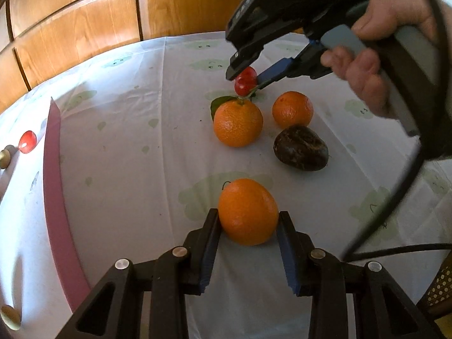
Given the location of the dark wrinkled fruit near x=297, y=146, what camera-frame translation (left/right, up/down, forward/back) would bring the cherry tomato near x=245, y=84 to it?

Right: 41 millimeters, down: 76 millimeters, back: 63 millimeters.

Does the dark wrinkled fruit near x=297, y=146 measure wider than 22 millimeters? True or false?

True.

